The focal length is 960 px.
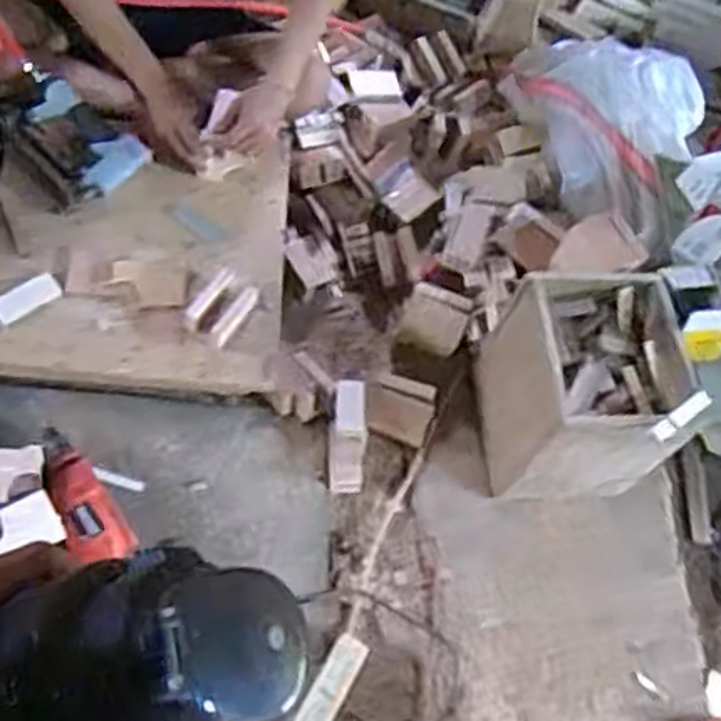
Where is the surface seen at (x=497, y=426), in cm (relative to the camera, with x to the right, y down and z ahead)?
(20.0, 9.3, 146.9)

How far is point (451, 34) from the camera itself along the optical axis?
1834mm

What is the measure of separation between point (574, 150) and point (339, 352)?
547mm

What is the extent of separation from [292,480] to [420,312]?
1.121 ft

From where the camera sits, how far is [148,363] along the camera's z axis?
1.331 m

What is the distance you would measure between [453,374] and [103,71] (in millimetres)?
762

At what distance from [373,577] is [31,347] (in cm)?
59.0

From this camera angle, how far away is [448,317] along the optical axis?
1.564 metres

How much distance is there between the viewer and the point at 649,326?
1367 millimetres

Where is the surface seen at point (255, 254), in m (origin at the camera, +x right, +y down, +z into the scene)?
(-0.155, -0.158, 1.405)

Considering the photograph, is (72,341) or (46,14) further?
(46,14)

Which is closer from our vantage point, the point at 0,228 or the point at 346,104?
the point at 0,228

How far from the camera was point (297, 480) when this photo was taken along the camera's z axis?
148.2 cm

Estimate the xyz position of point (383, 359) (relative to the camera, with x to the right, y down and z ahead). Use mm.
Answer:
(35, -5, 1571)

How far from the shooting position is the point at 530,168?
5.542 ft

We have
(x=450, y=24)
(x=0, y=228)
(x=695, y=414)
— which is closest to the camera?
(x=695, y=414)

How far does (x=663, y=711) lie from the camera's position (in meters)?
1.411

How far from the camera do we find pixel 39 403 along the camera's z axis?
1452 millimetres

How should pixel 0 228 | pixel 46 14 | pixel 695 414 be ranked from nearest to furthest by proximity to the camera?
pixel 695 414 → pixel 0 228 → pixel 46 14

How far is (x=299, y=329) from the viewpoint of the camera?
5.119ft

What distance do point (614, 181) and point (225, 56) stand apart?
70.4 centimetres

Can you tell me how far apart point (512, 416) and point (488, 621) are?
286 millimetres

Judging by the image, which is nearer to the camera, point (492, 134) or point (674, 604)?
point (674, 604)
